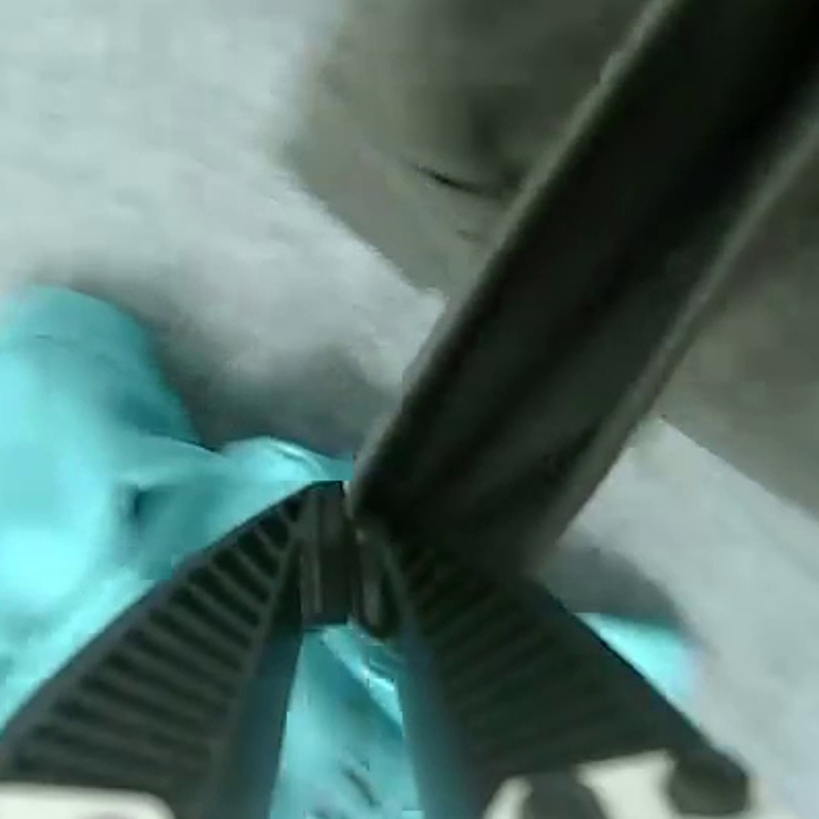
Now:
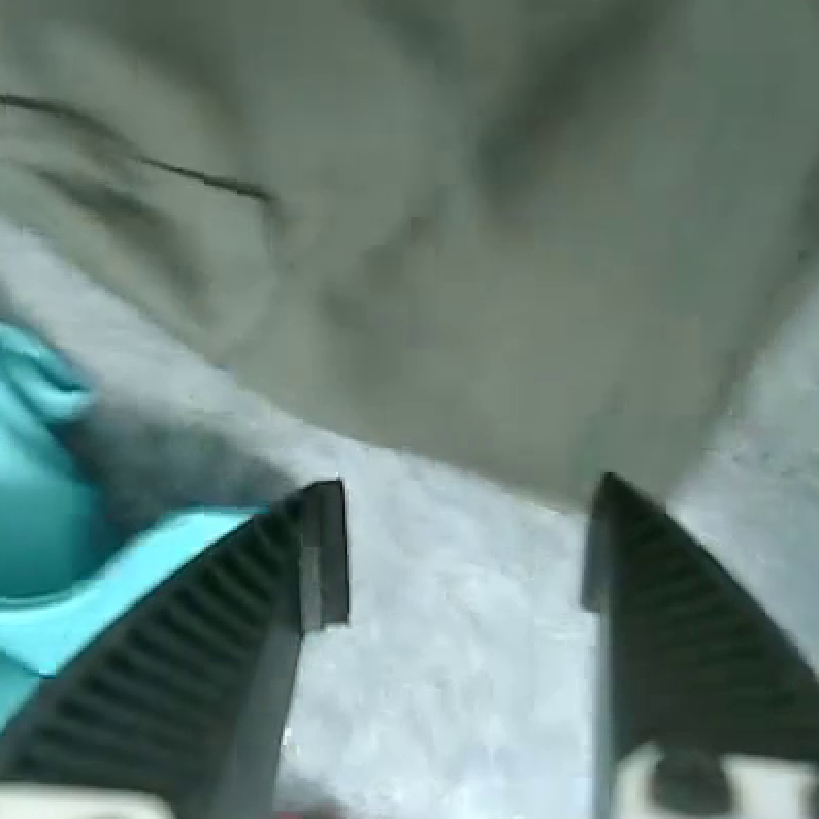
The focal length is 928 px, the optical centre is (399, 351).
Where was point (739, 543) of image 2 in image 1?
out of view
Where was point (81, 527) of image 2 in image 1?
hidden
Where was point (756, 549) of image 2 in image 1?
out of view
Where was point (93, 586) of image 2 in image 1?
hidden
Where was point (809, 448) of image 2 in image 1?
out of view
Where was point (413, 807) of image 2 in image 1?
out of view
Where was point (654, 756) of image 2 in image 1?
on the gripper
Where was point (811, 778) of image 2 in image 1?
on the gripper
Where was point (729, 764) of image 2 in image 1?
on the gripper
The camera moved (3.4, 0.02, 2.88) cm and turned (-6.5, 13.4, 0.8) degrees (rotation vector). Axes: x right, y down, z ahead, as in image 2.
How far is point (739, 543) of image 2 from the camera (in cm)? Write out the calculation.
Same point in image 1: out of view, so can't triangulate
Estimated depth ≈ 22.3 cm
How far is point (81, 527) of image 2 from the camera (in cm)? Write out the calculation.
Same point in image 1: hidden, so can't triangulate
Estimated depth ≈ 21.9 cm
